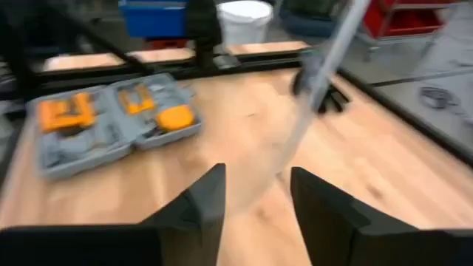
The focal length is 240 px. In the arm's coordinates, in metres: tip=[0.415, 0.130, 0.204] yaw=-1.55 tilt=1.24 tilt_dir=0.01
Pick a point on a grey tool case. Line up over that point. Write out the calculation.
Grey tool case: at (111, 122)
Spot straight below the gripper: below the image
Offset right in the image ≈ -0.223 m
Offset up in the image ≈ 0.255 m
Image right, in the arm's axes = (cos(yaw), sin(yaw)) = (cos(-1.55), sin(-1.55)) = (0.021, -1.000)
Image up, in the arm's axes = (-sin(yaw), cos(yaw)) = (1.000, 0.021)
Move = offset right × image right + offset up × image up = -0.223 × (0.021, -1.000) + 0.255 × (1.000, 0.021) = (0.250, 0.228) m
Goal = tip + move = (0.415, 0.130) + (0.250, 0.228) = (0.665, 0.358) m
Length of the move = √(0.250² + 0.228²) = 0.338 m
Lined up to begin with (within 0.02 m)? 0.338 ≥ 0.02, so no
